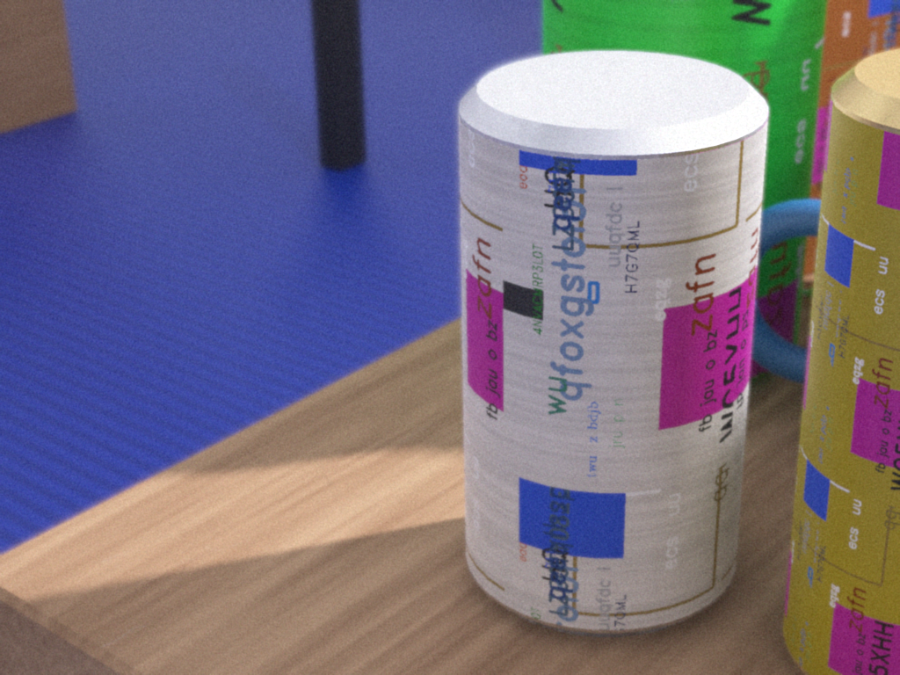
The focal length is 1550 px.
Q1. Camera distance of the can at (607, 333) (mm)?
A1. 320

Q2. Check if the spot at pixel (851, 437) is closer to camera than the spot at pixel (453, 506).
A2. Yep.

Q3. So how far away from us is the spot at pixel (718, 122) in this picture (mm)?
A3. 311

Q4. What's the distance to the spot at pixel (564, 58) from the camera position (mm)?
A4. 352

